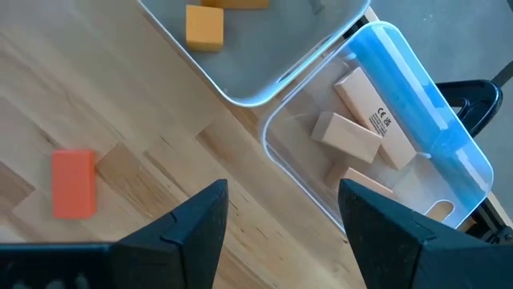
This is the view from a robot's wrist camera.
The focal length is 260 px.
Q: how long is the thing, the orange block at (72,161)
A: 6.1 centimeters
